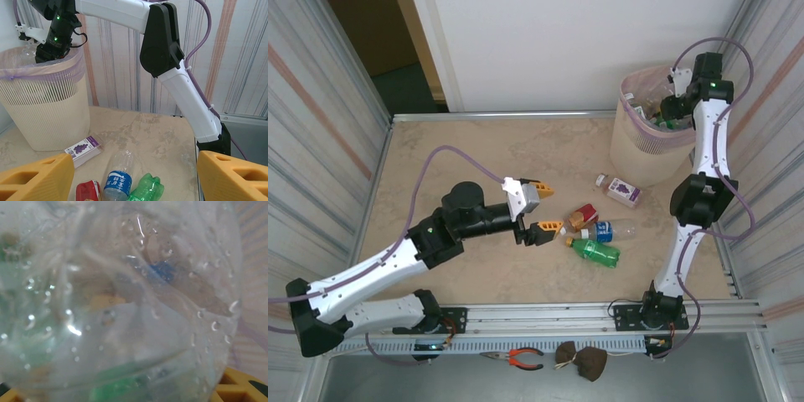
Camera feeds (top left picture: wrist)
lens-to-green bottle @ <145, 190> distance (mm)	373
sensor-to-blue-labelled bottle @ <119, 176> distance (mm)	394
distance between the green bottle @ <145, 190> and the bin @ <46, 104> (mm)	335
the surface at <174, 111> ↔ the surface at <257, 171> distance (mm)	701
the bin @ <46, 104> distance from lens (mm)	441
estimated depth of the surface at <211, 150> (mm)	381
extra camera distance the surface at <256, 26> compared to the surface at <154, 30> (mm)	219
